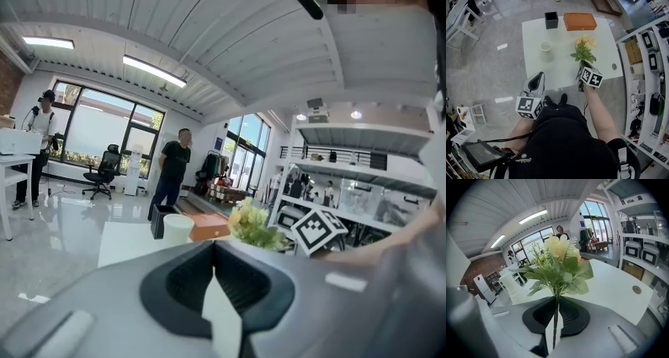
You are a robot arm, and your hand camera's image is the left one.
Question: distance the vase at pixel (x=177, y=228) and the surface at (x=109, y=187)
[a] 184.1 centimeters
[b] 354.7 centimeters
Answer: [b] 354.7 centimeters

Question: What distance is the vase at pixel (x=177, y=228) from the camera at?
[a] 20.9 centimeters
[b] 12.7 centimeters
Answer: [a] 20.9 centimeters

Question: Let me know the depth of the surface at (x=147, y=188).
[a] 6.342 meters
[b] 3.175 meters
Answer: [b] 3.175 meters

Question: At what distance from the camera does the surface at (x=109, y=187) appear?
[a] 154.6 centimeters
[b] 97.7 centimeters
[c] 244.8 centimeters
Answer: [c] 244.8 centimeters

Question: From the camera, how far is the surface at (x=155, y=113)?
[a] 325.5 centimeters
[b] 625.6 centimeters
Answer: [a] 325.5 centimeters

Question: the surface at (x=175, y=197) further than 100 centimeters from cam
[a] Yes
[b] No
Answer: [a] Yes

